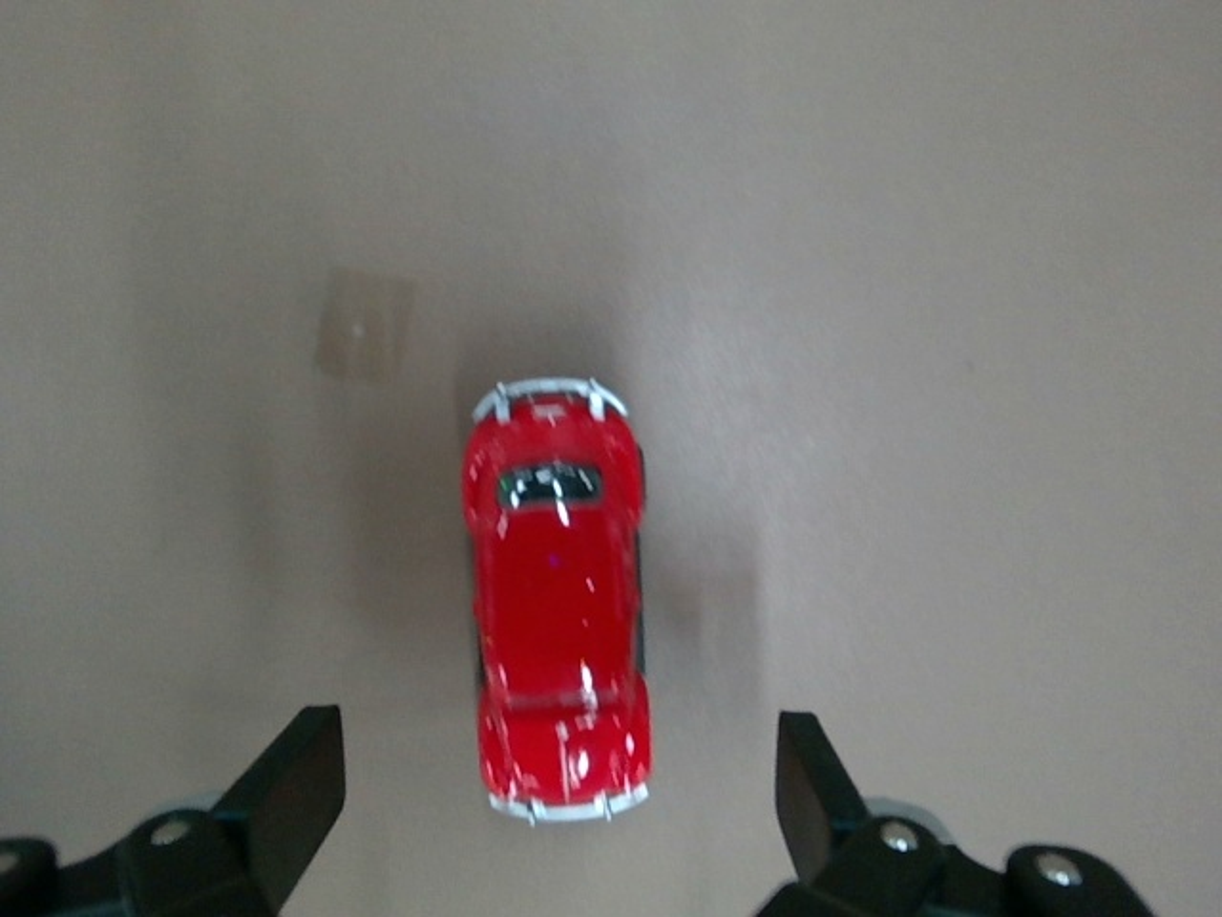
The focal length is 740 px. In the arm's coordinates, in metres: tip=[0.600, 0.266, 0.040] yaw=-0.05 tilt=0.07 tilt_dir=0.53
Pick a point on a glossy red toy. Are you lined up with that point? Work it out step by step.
Glossy red toy: at (556, 623)
Where the gripper would land: (567, 708)
Gap right in the picture ≈ -0.002 m
Gap up in the picture ≈ 0.021 m
Picture right, in the arm's axes = (cos(yaw), sin(yaw)) = (cos(-0.05), sin(-0.05)) = (0.999, -0.050)
Picture up, in the arm's axes = (-sin(yaw), cos(yaw)) = (0.050, 0.999)
Move = gap right × picture right + gap up × picture up = -0.002 × (0.999, -0.050) + 0.021 × (0.050, 0.999) = (-0.001, 0.021) m
Goal = tip + move = (0.600, 0.266) + (-0.001, 0.021) = (0.599, 0.287) m
Distance to move = √((-0.001)² + 0.021²) = 0.021 m
Lined up (within 0.02 m)? 0.021 ≥ 0.02, so no
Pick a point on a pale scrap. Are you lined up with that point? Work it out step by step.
Pale scrap: at (361, 319)
Where the gripper would land: (567, 708)
Gap right in the picture ≈ -0.053 m
Gap up in the picture ≈ 0.094 m
Picture right, in the arm's axes = (cos(yaw), sin(yaw)) = (cos(-0.05), sin(-0.05)) = (0.999, -0.050)
Picture up, in the arm's axes = (-sin(yaw), cos(yaw)) = (0.050, 0.999)
Move = gap right × picture right + gap up × picture up = -0.053 × (0.999, -0.050) + 0.094 × (0.050, 0.999) = (-0.048, 0.097) m
Goal = tip + move = (0.600, 0.266) + (-0.048, 0.097) = (0.552, 0.363) m
Distance to move = √((-0.048)² + 0.097²) = 0.108 m
Lined up (within 0.02 m)? 0.108 ≥ 0.02, so no
